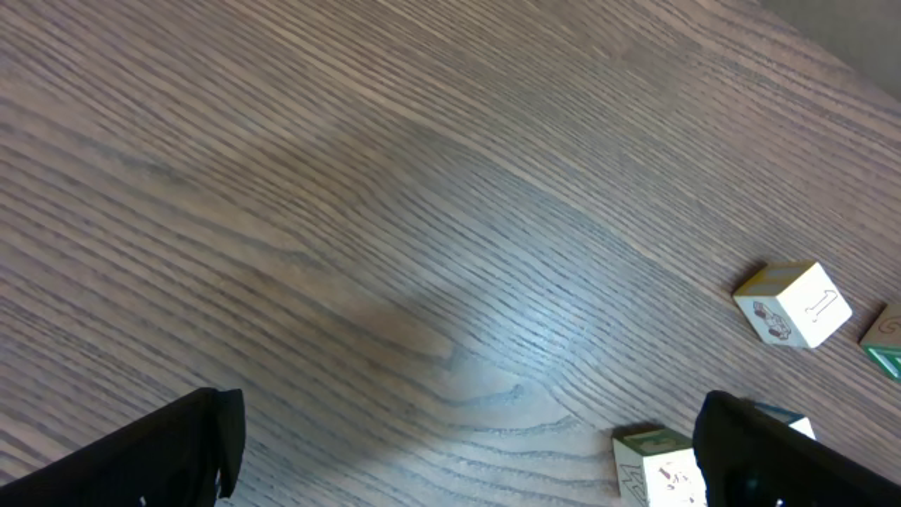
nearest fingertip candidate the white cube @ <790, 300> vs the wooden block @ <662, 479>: the wooden block
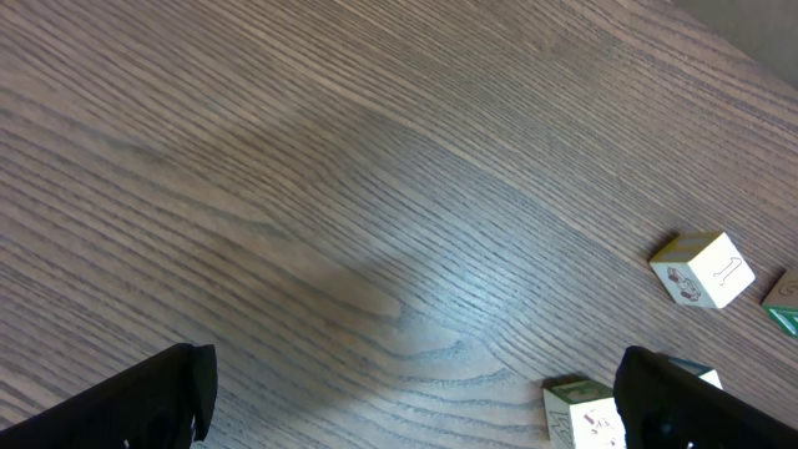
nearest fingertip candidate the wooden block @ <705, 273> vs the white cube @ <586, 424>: the white cube
